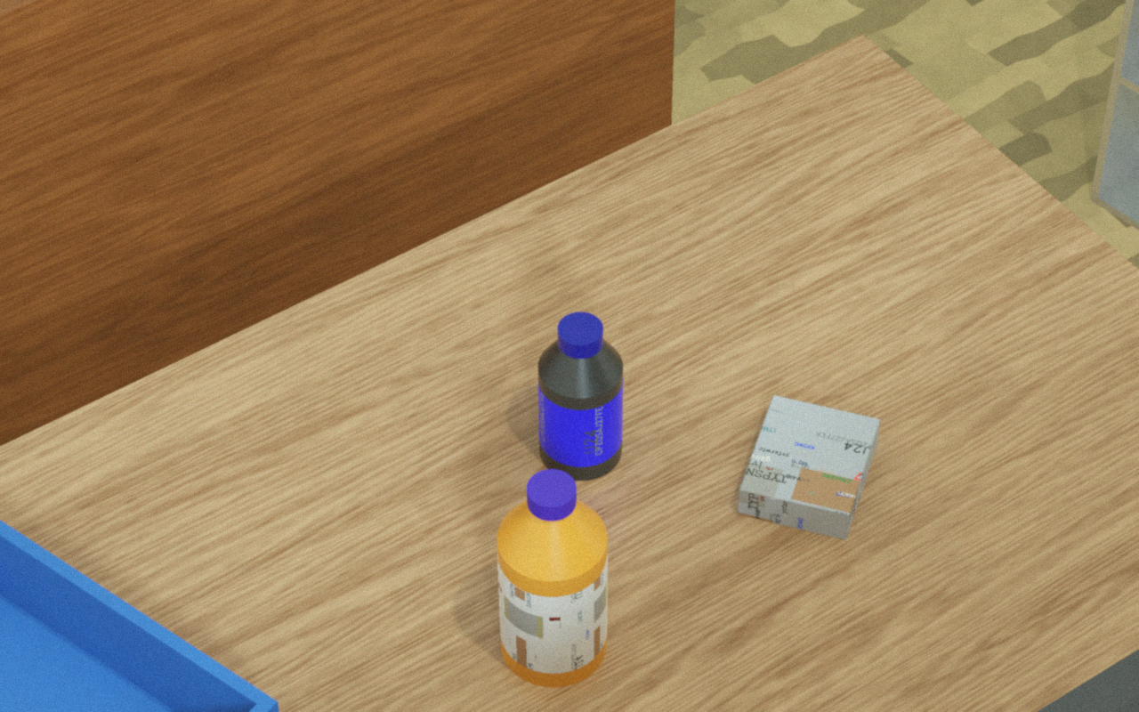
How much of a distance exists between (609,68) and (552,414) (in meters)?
0.69

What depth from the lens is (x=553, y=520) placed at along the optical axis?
168.6cm

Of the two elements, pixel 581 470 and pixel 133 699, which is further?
pixel 581 470

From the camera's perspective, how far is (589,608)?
5.682 ft

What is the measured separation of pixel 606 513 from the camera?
187.5cm

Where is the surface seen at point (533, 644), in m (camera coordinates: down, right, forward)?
(0.180, -0.022, 1.748)

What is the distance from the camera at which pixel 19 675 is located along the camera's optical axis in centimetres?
178.2

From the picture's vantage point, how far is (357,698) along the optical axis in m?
1.77

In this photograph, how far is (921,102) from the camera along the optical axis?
84.72 inches

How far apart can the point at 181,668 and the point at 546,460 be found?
31.0cm

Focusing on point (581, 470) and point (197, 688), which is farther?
point (581, 470)

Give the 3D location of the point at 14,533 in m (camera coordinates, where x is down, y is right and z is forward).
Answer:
(0.112, -0.350, 1.769)

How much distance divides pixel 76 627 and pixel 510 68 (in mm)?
788

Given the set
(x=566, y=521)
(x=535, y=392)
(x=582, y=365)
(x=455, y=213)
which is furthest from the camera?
(x=455, y=213)

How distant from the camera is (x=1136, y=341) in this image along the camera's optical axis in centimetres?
198.0

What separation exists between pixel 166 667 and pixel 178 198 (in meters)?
0.62

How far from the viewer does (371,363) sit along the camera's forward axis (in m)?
1.97
